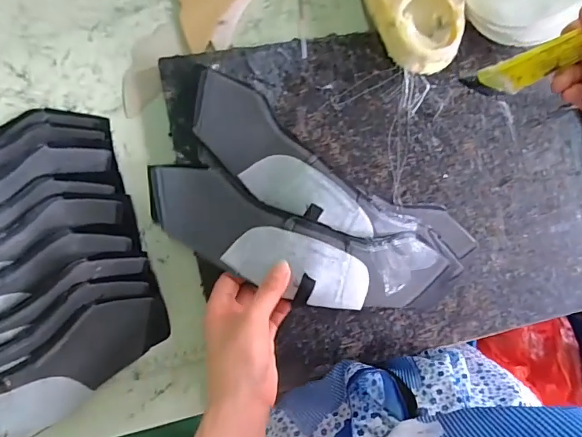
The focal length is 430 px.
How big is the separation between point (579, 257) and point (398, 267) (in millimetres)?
238

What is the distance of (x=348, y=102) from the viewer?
46.2cm

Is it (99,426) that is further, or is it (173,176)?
(99,426)

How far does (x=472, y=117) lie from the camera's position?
1.561 ft

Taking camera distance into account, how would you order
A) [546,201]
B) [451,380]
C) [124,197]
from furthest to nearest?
[546,201]
[124,197]
[451,380]

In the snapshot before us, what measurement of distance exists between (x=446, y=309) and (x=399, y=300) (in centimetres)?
6.4

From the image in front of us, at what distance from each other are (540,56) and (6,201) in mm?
474

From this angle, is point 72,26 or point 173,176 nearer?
point 173,176

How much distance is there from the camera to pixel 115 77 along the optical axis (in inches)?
18.07

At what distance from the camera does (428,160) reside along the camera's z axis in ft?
1.549

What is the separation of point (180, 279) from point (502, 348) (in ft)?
2.233

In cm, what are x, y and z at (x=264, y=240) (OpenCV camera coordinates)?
(-2.4, 2.0, 40.2)

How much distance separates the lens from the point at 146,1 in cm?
45.9

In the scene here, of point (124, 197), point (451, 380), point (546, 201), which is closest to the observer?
point (451, 380)

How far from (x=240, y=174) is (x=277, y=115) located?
7.6cm

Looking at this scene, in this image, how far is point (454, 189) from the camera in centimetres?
47.6

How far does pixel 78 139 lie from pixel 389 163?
0.312m

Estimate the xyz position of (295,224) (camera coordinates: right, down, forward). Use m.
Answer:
(0.004, 0.006, 0.395)

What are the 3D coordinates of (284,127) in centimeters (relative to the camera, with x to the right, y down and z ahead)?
(-0.6, -9.5, 45.4)

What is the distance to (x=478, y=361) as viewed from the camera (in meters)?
0.481

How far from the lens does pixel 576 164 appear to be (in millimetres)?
488

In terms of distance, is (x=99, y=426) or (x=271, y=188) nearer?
(x=271, y=188)

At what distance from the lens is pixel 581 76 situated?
33.0cm
